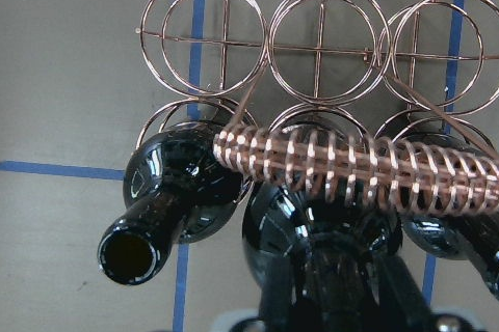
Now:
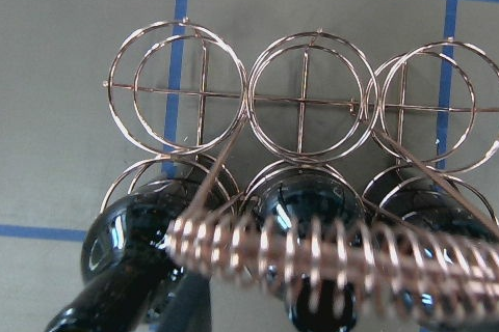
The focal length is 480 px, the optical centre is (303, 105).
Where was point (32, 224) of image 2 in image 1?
[70, 163]
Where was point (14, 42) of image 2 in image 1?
out of view
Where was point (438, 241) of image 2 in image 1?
[430, 150]
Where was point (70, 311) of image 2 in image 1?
[121, 221]
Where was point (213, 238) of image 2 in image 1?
[251, 144]
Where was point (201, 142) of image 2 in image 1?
[224, 87]
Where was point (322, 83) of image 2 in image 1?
[338, 33]
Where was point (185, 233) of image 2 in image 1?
[228, 141]
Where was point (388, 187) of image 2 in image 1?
[398, 129]
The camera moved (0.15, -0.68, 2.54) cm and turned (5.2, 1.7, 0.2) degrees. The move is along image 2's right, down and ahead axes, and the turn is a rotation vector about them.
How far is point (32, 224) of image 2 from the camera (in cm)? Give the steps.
Match in image 1: (70, 163)
Lens distortion: small
With the camera's turn undone = (70, 163) rotated by (-5.2, -1.7, -0.2) degrees = (49, 210)
Disparity in x = 49 - 32 = 17 px
Pixels from centre = 49 - 303 = -254 px
Depth = (focal length * move right - pixels from centre * move ahead) / disparity = (480 * 0.15 - (-254) * 2.54) / 17 = (72 - (-645.16)) / 17 = 717.16 / 17 = 42.2 cm
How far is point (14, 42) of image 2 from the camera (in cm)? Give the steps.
Match in image 1: out of view, so can't triangulate
Depth by eye: about 41.1 cm
